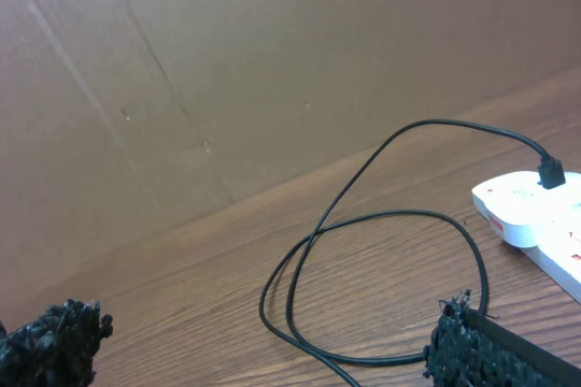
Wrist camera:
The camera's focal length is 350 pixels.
The approach-axis offset between the TCP and the white adapter at 554,221 is 15.6 cm.
The lateral move that lines the hand up with the white adapter at 554,221 is 21.2 cm right.
